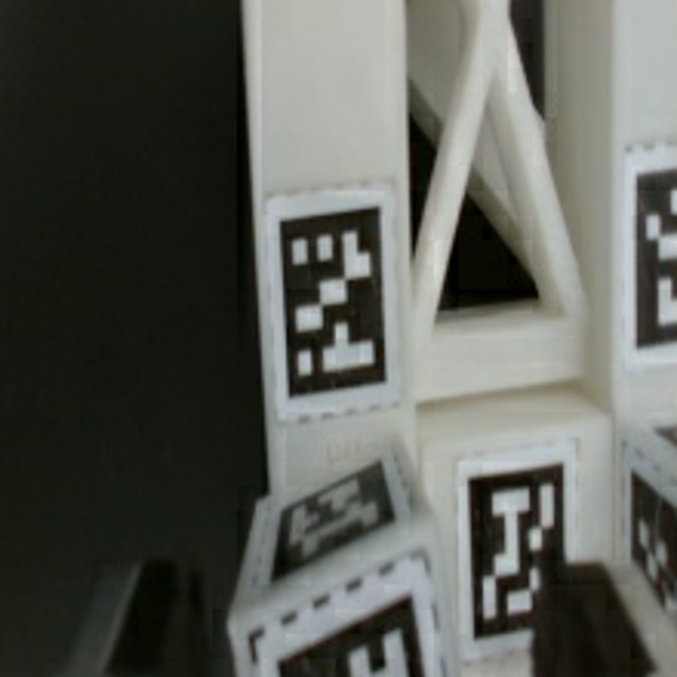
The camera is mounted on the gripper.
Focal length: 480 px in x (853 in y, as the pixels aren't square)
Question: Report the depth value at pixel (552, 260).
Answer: I'd say 11.3 centimeters.

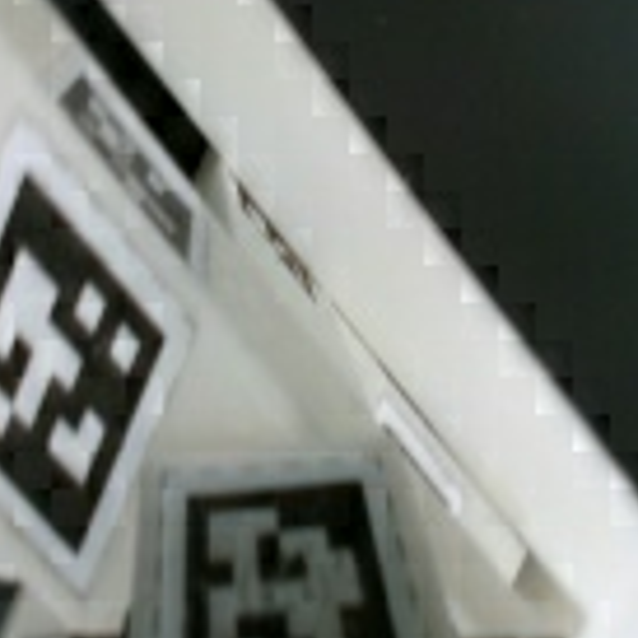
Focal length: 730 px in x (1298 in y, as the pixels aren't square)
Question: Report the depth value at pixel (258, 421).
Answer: I'd say 9.1 centimeters.

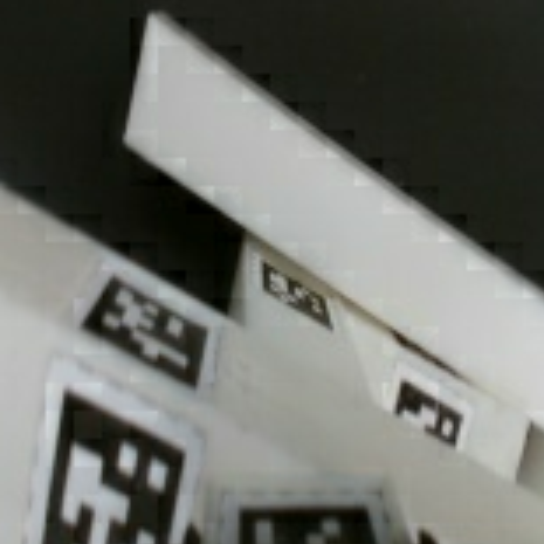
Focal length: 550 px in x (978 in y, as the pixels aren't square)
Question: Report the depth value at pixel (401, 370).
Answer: I'd say 16.3 centimeters.

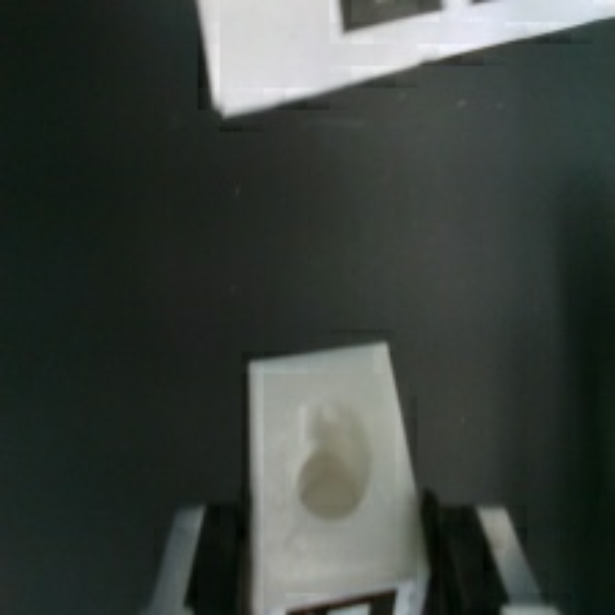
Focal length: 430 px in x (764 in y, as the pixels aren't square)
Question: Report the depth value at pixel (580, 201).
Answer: I'd say 20.4 centimeters.

